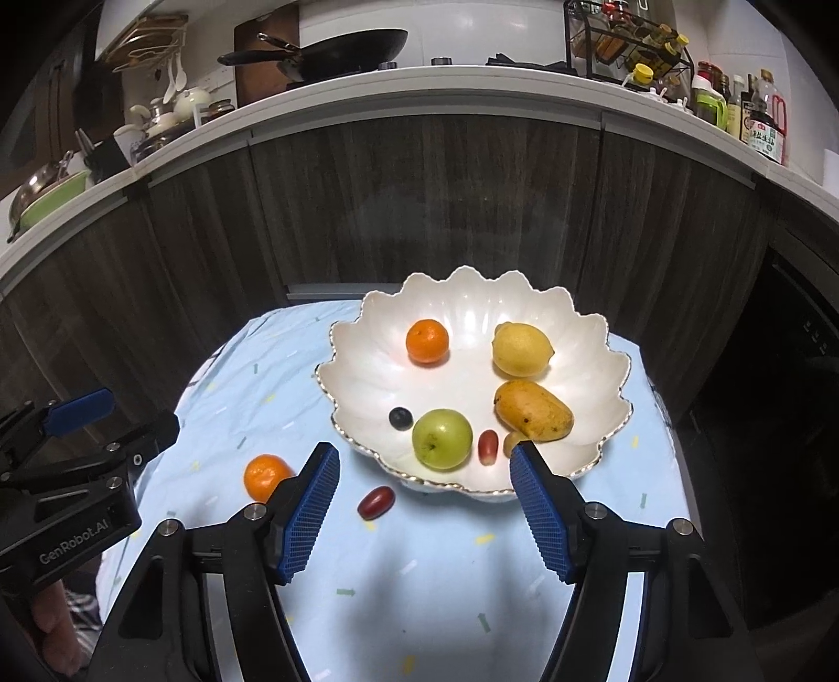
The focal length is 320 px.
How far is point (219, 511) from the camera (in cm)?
23.0
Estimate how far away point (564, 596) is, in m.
0.172
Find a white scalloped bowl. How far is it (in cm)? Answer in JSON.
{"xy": [368, 377], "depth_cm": 32.5}
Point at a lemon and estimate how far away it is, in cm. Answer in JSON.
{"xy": [523, 351], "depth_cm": 30.1}
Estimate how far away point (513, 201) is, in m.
0.454
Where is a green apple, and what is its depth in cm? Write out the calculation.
Pixel: (441, 436)
Edges: (442, 408), (442, 470)
Span in the image = 470 − 408 = 62 px
Real span ≈ 4.8 cm
Distance from the camera = focal length × real span ÷ span in the image = 320 × 4.8 ÷ 62 = 24.8 cm
